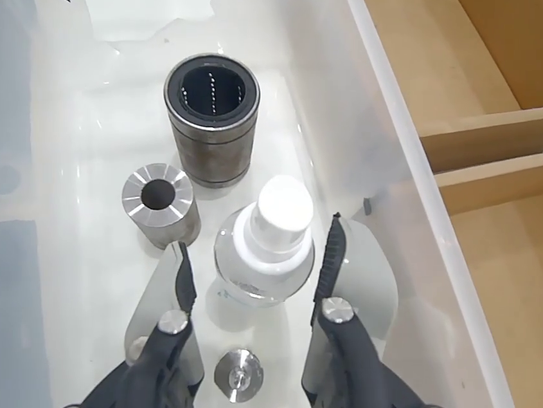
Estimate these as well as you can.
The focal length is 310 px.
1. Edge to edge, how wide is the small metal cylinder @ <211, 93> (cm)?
4.7
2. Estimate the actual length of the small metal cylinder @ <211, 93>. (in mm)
79
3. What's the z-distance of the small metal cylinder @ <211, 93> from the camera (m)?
0.182
